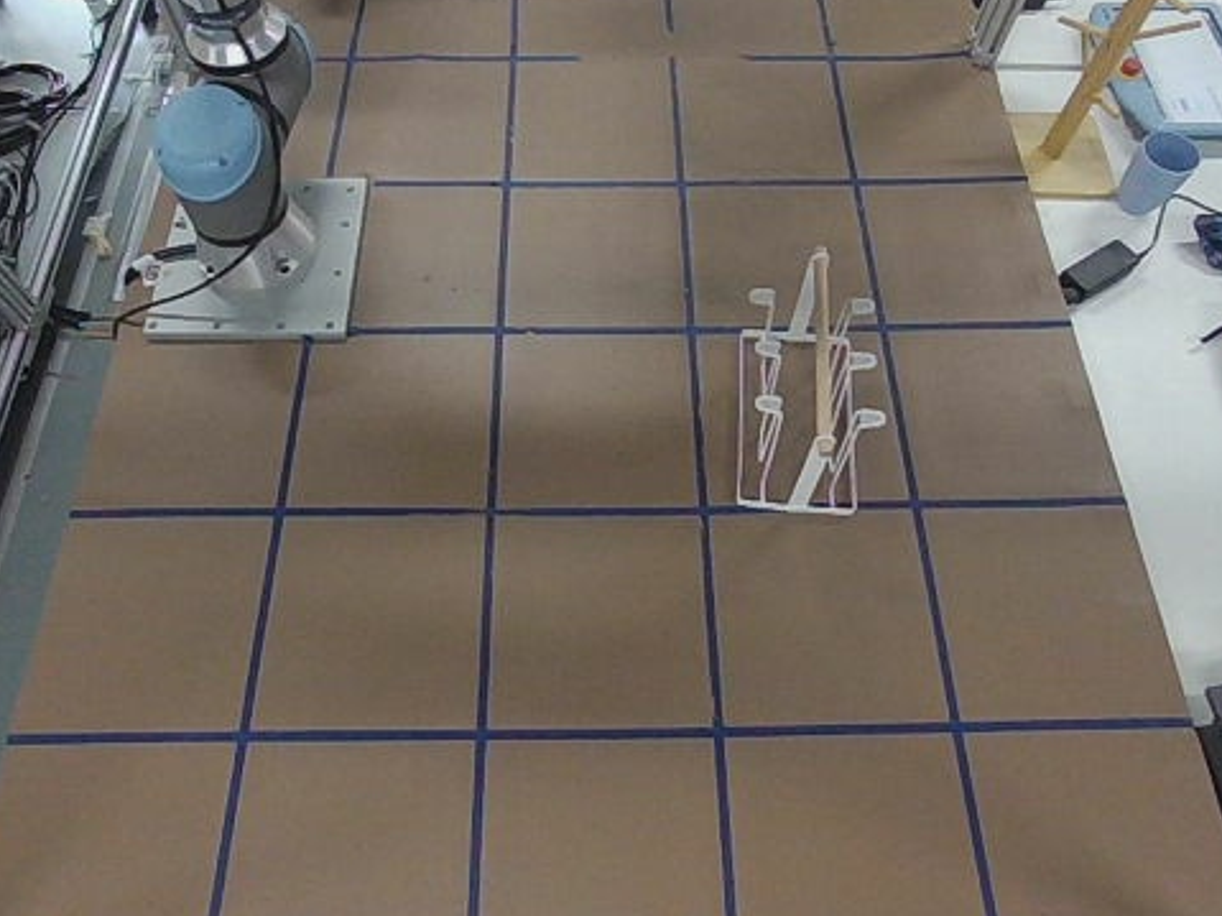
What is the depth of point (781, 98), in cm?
138.1
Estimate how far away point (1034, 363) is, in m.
1.15
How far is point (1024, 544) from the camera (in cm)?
103.4
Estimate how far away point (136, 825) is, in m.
0.91
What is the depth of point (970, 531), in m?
1.05
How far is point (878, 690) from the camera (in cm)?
96.3
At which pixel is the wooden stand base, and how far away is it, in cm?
(1070, 149), 139.6 cm
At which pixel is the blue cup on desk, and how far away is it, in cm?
(1164, 159), 131.0 cm
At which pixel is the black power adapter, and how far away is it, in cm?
(1118, 258), 130.2 cm
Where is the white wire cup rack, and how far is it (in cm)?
(792, 424), 111.0 cm
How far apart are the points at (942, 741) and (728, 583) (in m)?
0.26
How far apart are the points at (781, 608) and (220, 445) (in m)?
0.67
